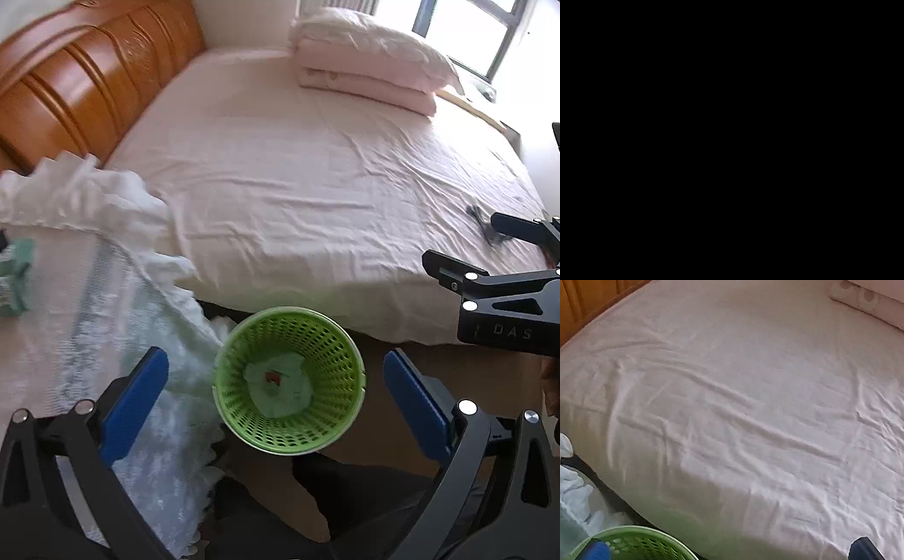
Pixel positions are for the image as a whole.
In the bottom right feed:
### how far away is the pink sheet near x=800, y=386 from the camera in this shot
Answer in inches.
About 26.1in.

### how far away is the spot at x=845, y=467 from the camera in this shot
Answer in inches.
About 21.2in.

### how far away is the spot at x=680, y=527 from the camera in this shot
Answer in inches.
About 19.5in.

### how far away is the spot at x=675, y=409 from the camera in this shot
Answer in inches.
About 23.4in.

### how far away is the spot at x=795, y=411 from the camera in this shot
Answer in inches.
About 24.2in.

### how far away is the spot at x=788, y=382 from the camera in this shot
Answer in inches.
About 26.3in.

